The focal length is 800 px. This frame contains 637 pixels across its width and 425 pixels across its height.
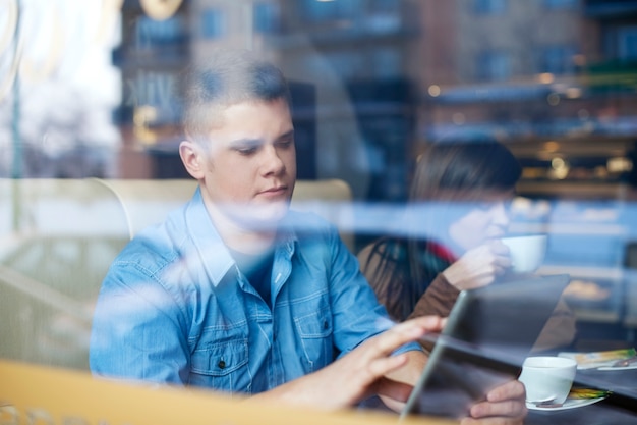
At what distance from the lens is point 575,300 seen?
9.00 ft

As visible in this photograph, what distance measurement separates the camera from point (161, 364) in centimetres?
109

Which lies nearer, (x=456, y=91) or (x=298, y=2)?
(x=298, y=2)

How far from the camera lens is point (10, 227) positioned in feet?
4.75

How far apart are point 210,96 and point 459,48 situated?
6780 millimetres

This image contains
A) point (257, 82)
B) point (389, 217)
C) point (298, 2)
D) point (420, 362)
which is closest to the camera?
point (420, 362)

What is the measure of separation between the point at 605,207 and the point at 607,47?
7.54 feet

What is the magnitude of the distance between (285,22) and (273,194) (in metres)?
2.56

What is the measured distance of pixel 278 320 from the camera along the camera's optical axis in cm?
127

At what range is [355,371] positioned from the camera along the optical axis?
95 centimetres

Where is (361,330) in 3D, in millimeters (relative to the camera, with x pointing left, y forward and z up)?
(-75, 1390, -204)

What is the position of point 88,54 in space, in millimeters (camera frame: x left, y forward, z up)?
(491, 1713, 336)

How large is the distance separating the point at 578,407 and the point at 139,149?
106 cm

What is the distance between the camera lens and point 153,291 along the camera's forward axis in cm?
117

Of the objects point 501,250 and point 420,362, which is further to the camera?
point 501,250

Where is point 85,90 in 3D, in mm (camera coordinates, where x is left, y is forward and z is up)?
(503, 1738, 264)

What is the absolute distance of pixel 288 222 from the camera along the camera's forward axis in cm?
133

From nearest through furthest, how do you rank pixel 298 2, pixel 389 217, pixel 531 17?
pixel 389 217 → pixel 298 2 → pixel 531 17

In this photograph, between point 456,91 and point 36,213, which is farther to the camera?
point 456,91

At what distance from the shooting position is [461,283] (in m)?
1.49

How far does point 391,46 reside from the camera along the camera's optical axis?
809 cm

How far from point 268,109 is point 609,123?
212 inches

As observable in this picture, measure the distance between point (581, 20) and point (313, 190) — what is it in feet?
18.8
